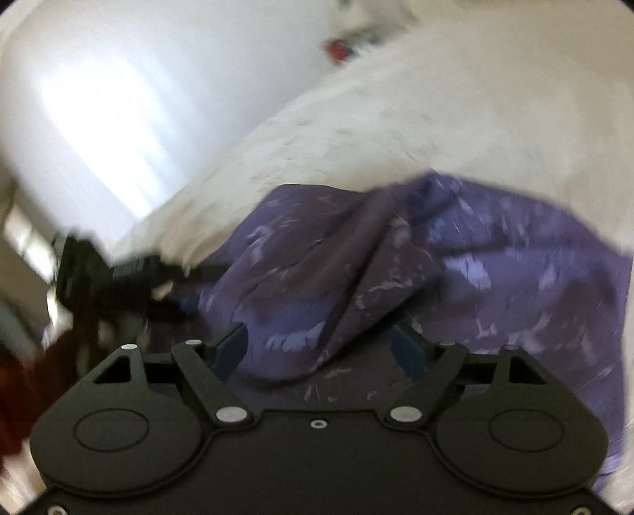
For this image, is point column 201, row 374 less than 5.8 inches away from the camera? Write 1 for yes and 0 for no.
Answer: 1
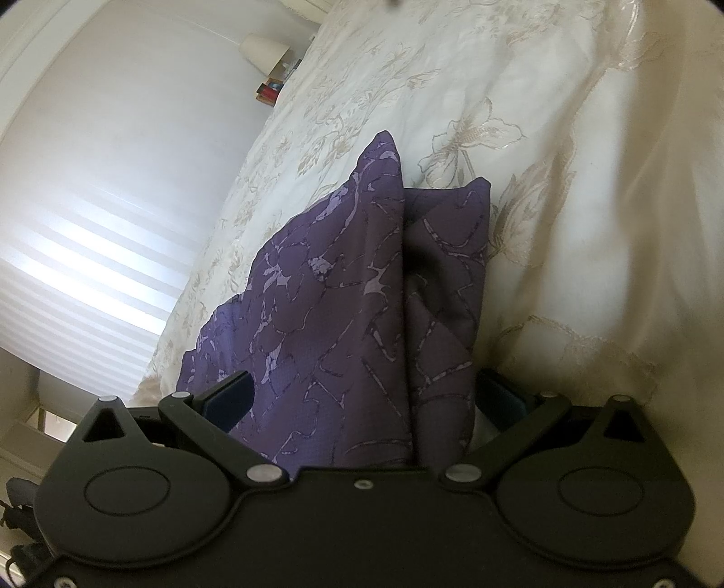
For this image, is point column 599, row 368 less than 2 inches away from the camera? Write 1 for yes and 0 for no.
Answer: 0
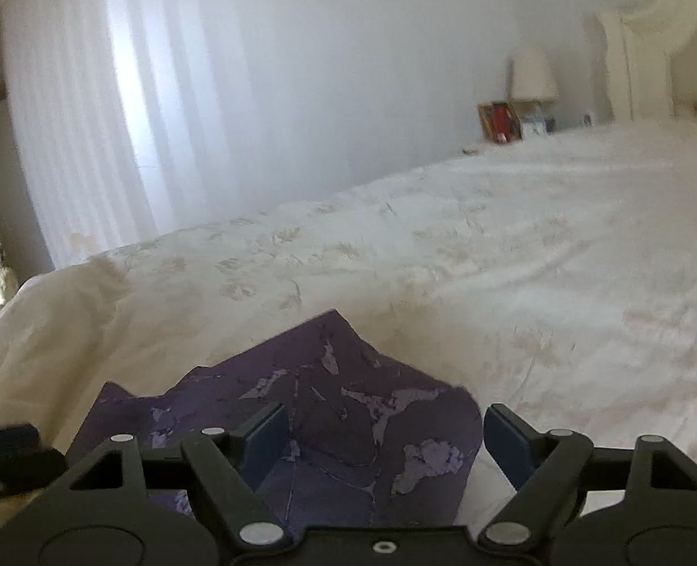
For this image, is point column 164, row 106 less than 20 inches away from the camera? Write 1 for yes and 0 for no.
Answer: 0
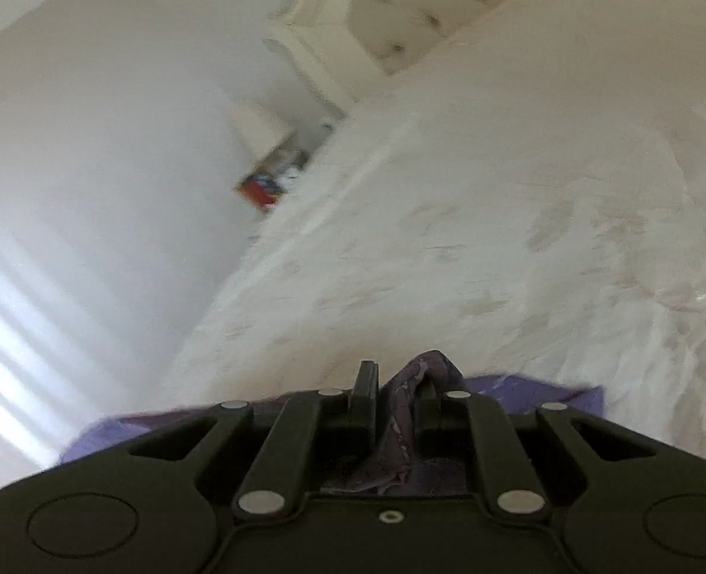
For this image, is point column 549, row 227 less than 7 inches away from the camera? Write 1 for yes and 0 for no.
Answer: 0
